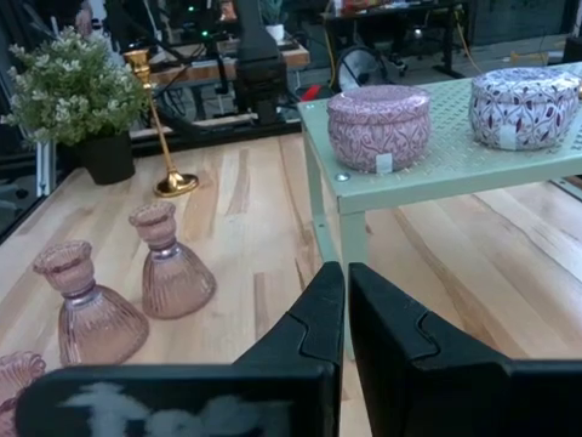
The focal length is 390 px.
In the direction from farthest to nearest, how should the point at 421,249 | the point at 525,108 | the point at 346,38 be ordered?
the point at 346,38 → the point at 421,249 → the point at 525,108

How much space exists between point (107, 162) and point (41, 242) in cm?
15.9

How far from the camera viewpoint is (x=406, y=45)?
3.457 metres

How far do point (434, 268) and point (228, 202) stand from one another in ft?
0.929

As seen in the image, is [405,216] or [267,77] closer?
[405,216]

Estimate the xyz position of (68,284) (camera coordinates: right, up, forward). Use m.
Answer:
(-0.160, -0.048, 0.293)

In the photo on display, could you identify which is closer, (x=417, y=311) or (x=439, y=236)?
(x=417, y=311)

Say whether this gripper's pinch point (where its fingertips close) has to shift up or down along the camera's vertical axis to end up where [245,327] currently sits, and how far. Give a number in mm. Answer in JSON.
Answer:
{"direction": "down", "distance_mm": 72}

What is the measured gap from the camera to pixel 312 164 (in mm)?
424

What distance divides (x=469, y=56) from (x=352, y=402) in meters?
4.004

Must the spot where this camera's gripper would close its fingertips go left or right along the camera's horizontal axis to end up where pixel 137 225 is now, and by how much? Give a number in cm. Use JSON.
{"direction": "left", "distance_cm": 13.8}

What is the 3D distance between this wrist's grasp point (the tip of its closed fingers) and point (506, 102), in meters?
0.178

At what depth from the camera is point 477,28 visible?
11.499 ft

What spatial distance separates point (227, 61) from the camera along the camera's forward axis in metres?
1.517

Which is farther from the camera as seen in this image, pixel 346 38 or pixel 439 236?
pixel 346 38

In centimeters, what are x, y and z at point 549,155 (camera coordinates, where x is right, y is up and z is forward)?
(15.4, 3.7, 22.5)

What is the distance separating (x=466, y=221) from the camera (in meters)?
0.414

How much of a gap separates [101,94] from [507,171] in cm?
52.3

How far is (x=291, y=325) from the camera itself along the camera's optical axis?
0.071 metres

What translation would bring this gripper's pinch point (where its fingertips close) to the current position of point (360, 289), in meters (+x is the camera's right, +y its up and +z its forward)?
(-0.001, 0.002, -0.020)

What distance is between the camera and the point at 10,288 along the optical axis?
42.6cm

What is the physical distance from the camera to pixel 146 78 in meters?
0.531

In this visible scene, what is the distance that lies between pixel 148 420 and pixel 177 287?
0.331m

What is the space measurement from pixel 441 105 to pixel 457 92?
0.037 metres

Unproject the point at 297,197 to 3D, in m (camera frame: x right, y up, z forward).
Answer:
(0.009, 0.028, 0.515)

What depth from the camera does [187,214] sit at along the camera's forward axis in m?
0.518

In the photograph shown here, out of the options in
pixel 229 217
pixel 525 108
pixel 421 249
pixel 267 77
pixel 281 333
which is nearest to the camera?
pixel 281 333
